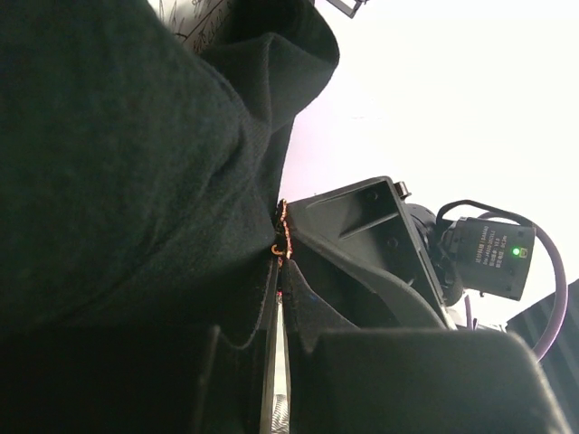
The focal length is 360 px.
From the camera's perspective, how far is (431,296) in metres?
0.199

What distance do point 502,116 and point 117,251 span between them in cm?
83.2

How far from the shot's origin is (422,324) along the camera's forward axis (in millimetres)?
198

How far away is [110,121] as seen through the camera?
7.0 centimetres

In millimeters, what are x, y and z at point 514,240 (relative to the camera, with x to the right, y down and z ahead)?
(167, 14, 253)

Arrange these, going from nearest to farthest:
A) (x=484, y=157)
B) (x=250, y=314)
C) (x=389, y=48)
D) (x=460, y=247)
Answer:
(x=250, y=314) < (x=460, y=247) < (x=389, y=48) < (x=484, y=157)

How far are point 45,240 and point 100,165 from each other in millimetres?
17

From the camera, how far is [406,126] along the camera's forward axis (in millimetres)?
771

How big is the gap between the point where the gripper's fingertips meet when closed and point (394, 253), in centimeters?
8.7

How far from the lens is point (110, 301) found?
7.8 cm

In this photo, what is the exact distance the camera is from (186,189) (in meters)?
0.095

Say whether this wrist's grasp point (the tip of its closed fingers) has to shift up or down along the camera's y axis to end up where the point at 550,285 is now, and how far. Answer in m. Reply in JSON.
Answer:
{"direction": "down", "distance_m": 0.117}

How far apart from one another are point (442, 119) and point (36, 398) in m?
0.834

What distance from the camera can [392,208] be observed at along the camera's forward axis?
0.663 ft

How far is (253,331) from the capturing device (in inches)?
2.79

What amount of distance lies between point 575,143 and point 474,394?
918 mm

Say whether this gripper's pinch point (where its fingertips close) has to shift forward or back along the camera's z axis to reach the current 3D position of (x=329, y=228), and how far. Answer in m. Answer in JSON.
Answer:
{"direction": "forward", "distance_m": 0.023}

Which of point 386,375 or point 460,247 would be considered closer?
point 386,375

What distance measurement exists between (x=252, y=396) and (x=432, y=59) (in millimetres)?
763

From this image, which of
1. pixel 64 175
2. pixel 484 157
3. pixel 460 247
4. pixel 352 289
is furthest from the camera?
pixel 484 157

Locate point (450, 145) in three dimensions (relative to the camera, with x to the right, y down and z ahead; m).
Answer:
(0.372, -0.166, 0.777)

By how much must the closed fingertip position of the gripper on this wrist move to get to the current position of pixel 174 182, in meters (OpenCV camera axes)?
(-0.026, -0.028, -0.061)

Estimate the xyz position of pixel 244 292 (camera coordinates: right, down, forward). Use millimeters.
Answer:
(-11, 20, 100)

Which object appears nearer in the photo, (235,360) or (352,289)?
(235,360)

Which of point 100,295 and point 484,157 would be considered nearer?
point 100,295

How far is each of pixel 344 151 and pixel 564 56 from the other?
439 millimetres

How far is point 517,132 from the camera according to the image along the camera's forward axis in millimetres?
729
